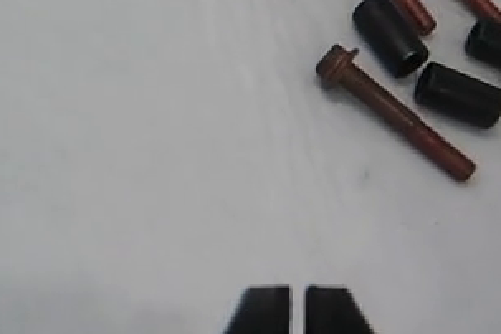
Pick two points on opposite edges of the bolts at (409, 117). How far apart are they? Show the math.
Real span: about 7.6 cm
Endpoints: (322, 56), (473, 163)
Apparent span = sqrt((473 - 322)^2 + (163 - 56)^2) = 185 px
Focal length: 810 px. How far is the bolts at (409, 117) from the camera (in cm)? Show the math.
Distance from the camera = focal length * real span / apparent span = 810 * 7.6 / 185 = 33.3 cm
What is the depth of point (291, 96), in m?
0.34
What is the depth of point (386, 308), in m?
0.29
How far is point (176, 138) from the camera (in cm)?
30.8
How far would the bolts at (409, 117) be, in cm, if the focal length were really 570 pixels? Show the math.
Distance from the camera = focal length * real span / apparent span = 570 * 7.6 / 185 = 23.4 cm
